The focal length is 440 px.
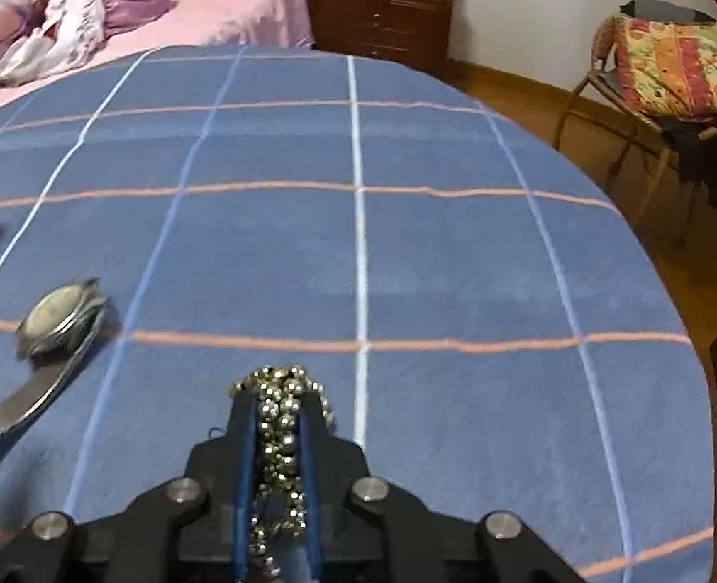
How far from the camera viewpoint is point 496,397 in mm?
147

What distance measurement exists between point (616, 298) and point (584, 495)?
0.313 feet

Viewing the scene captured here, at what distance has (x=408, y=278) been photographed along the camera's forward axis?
0.180m

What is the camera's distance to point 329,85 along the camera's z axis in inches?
11.20

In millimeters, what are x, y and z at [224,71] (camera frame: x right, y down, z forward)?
(-96, -171, 294)

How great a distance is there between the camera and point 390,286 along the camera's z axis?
177 mm

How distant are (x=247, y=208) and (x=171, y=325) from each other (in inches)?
2.83

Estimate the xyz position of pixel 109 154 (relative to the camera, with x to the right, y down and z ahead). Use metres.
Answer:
(-0.148, -0.085, 0.224)

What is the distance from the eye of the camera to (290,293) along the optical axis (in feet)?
0.561

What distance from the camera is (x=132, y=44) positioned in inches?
31.01

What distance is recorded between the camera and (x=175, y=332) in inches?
6.09

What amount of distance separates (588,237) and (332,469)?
185mm

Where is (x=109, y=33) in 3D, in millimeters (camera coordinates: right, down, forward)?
(-588, -664, 821)

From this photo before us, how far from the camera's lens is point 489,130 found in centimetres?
25.7

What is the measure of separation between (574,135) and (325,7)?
1.093 metres

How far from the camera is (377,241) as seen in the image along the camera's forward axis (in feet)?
0.629

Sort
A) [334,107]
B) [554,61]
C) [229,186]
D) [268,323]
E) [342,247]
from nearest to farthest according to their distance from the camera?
1. [268,323]
2. [342,247]
3. [229,186]
4. [334,107]
5. [554,61]

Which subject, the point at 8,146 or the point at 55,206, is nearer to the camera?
the point at 55,206

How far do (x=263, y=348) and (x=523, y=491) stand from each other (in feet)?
0.342

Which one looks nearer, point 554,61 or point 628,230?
point 628,230

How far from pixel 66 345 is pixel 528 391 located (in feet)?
0.565

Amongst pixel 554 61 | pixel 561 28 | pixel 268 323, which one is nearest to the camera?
pixel 268 323

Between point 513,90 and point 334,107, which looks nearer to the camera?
point 334,107
